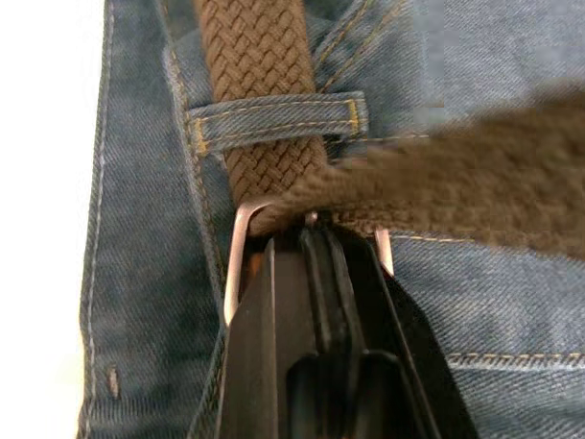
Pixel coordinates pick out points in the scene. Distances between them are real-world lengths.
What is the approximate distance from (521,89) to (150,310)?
13.6 centimetres

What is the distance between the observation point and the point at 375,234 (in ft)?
0.319

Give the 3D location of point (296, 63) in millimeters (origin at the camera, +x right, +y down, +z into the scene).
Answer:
(1, -44, 106)

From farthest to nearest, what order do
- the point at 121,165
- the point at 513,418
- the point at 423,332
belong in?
the point at 121,165 → the point at 513,418 → the point at 423,332

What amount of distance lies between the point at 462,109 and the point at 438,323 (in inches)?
2.75

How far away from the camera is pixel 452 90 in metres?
0.125

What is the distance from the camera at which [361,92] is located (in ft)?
0.371

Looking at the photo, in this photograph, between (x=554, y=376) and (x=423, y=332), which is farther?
(x=554, y=376)

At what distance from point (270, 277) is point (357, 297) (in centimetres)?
1.6

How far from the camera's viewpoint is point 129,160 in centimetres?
11.6

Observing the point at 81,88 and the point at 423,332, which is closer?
the point at 423,332

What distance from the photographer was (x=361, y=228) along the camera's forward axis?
0.093 m

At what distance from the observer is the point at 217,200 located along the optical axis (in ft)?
0.359

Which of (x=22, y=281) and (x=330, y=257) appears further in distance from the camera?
(x=22, y=281)

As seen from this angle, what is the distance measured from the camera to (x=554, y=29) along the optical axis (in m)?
0.132

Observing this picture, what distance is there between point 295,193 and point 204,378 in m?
0.055

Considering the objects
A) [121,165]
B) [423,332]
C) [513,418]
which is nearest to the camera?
[423,332]

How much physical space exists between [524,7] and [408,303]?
0.131 metres

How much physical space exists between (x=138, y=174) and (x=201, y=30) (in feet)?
0.154

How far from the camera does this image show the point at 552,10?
134mm

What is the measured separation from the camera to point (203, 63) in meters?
0.113

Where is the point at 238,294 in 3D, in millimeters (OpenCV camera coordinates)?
(-14, 19, 95)

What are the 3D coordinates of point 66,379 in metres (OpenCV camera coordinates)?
(-0.065, 0.046, 0.107)
